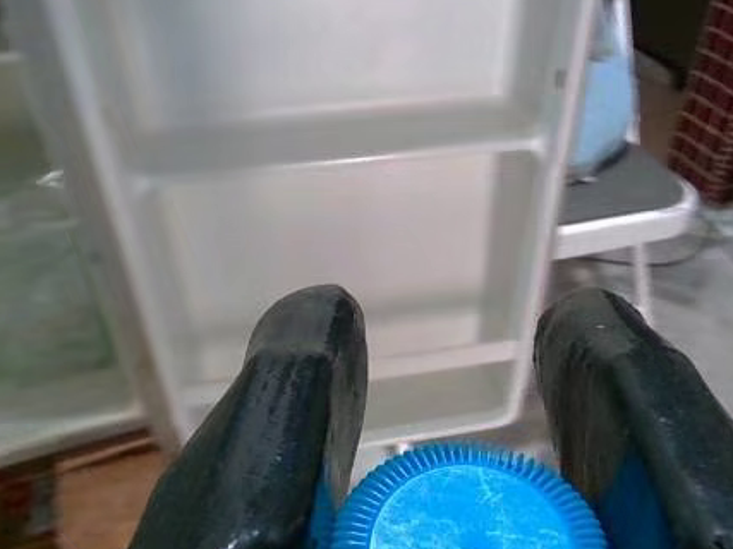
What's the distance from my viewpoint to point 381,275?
about 0.707 m
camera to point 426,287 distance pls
about 0.716 m
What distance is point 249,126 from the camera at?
about 0.558 m
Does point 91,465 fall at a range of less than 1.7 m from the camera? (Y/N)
Y
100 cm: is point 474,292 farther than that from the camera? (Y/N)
N
